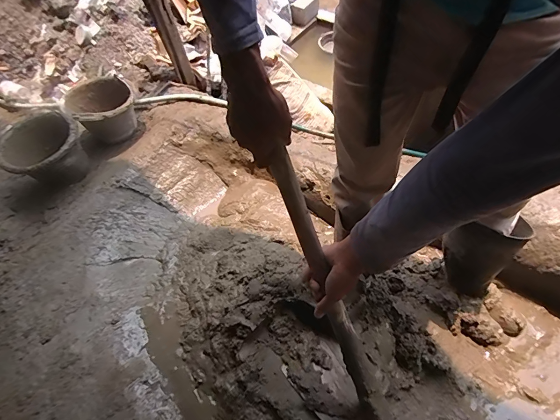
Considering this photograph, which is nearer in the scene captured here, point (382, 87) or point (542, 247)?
point (382, 87)

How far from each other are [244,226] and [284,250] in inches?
6.88

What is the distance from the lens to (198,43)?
176.8cm

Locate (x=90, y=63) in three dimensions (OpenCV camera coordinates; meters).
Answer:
(-0.883, -0.685, 1.691)

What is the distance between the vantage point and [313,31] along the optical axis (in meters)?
2.250

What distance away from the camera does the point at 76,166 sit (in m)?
1.282

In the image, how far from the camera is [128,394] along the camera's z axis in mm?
853

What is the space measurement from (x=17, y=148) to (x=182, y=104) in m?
0.540

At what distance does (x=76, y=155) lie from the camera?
1188mm

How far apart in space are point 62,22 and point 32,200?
41.72 inches

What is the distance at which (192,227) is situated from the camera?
3.922 feet

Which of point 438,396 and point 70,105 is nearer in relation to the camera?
point 438,396

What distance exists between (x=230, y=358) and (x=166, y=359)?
19.4cm

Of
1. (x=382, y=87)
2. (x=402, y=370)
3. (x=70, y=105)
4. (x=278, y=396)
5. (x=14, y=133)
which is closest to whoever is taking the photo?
(x=382, y=87)

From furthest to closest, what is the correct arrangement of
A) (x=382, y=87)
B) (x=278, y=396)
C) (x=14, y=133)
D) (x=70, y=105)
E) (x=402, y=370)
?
(x=70, y=105) > (x=14, y=133) > (x=402, y=370) > (x=278, y=396) > (x=382, y=87)

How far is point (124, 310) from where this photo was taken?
100.6cm

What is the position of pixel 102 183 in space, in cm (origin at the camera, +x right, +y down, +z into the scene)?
(-57.5, -8.6, 117.5)

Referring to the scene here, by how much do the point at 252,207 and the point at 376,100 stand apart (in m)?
0.653

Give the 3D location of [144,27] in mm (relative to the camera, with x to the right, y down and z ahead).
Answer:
(-642, -873, 1713)

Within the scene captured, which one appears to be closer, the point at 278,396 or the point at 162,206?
the point at 278,396

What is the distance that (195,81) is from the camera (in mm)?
1650

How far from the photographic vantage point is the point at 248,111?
1.558 ft

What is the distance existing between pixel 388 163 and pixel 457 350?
1.932 ft
